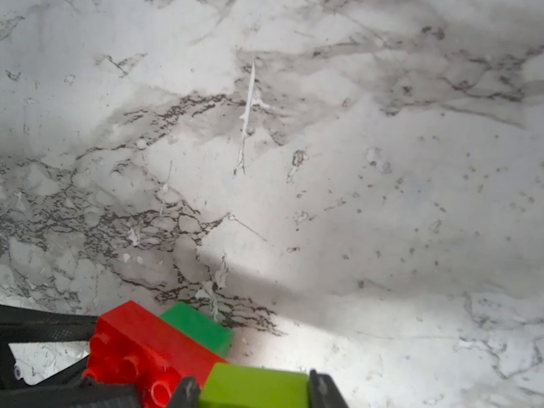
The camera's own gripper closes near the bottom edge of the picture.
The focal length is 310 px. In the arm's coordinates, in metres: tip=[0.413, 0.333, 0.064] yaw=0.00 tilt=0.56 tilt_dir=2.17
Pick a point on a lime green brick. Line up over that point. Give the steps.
Lime green brick: at (252, 403)
Spot straight below the gripper: (248, 396)
Error right in the picture ≈ 0.007 m
Error up in the picture ≈ 0.009 m (measured parallel to the ground, though from here the point appears below the landing spot)
Picture right, in the arm's axes = (cos(yaw), sin(yaw)) = (cos(0.00), sin(0.00)) = (1.000, 0.000)
Picture up, in the arm's axes = (-sin(yaw), cos(yaw)) = (0.000, 1.000)
Move = error right × picture right + error up × picture up = 0.007 × (1.000, 0.000) + 0.009 × (0.000, 1.000) = (0.007, 0.009) m
Target = tip + move = (0.413, 0.333) + (0.007, 0.009) = (0.420, 0.342) m
Length of the move = √(0.007² + 0.009²) = 0.011 m
Lined up before the move (within 0.02 m)? 0.011 < 0.02, so yes
